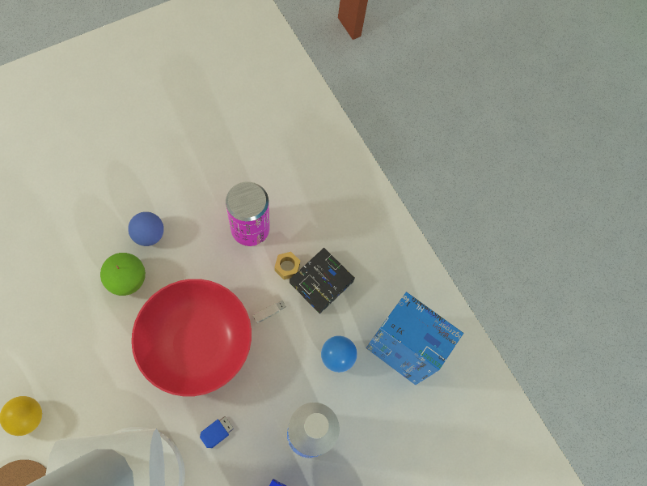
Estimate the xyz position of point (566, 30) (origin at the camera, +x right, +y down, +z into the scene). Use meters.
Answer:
(0.816, -0.713, 2.127)

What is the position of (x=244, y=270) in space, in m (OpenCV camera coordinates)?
(-0.132, 0.045, 1.059)

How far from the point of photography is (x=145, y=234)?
3.332 feet

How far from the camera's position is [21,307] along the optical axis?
39.87 inches

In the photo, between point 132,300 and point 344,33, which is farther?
point 344,33

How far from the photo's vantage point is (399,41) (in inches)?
81.29

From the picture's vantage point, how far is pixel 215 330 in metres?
1.017

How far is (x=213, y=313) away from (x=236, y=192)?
20.1 cm

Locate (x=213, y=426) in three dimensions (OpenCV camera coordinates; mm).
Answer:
(-167, 279, 963)

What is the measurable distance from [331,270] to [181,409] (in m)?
0.319

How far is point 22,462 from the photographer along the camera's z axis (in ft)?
3.056

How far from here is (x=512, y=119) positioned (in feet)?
6.539

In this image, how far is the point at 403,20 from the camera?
2095 millimetres

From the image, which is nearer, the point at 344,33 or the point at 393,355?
the point at 393,355

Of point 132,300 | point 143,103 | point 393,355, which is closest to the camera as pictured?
point 393,355

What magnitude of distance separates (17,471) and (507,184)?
1498 millimetres

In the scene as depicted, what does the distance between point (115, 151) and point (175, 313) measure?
0.320 metres

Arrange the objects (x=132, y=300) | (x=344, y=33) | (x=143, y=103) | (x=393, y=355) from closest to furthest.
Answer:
(x=393, y=355) → (x=132, y=300) → (x=143, y=103) → (x=344, y=33)

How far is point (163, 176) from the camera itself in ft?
3.631

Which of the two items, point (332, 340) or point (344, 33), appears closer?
point (332, 340)

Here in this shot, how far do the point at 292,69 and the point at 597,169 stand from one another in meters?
1.180

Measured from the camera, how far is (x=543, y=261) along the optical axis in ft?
6.026

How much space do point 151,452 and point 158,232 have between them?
1.249 ft
